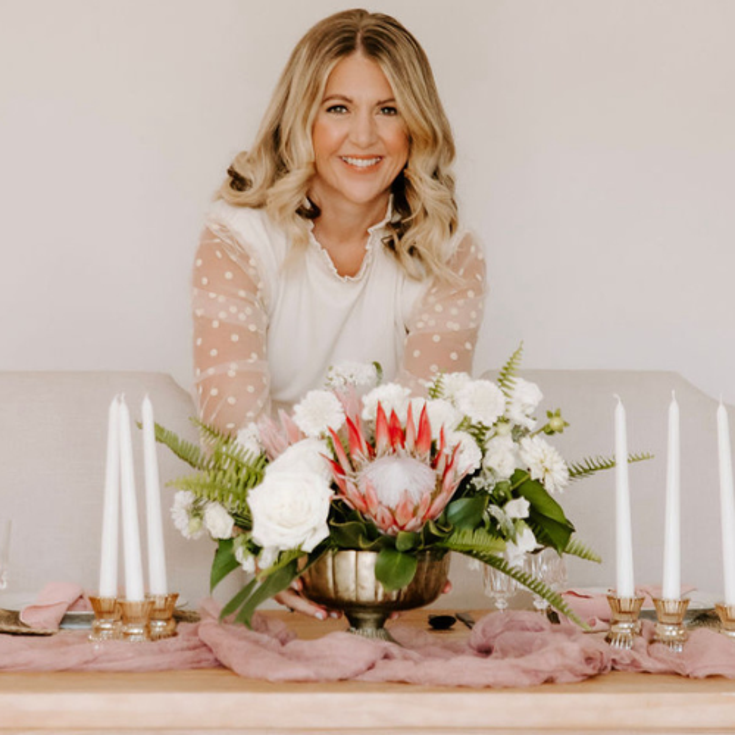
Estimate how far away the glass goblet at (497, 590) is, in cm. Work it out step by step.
Opposite edges: (498, 570), (498, 610)
Real size ≈ 4.7 cm
Apparent size = 610 - 570 = 40 px
Focal length ≈ 2240 px
Distance = focal length · real size / apparent size = 2240 · 4.7 / 40 = 263.2 cm
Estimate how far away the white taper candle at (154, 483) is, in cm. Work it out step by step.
Opposite edges: (148, 397), (159, 596)
Real size ≈ 21.9 cm
Apparent size = √((159 - 148)² + (596 - 397)²) = 199 px
Distance = focal length · real size / apparent size = 2240 · 21.9 / 199 = 246.5 cm
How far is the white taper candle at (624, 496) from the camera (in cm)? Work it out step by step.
Opposite edges: (622, 401), (624, 597)
Real size ≈ 21.6 cm
Apparent size = √((624 - 622)² + (597 - 401)²) = 196 px
Distance = focal length · real size / apparent size = 2240 · 21.6 / 196 = 246.9 cm
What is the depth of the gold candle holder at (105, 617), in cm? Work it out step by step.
Opposite edges: (105, 596), (105, 639)
Real size ≈ 4.7 cm
Apparent size = 639 - 596 = 43 px
Distance = focal length · real size / apparent size = 2240 · 4.7 / 43 = 244.8 cm
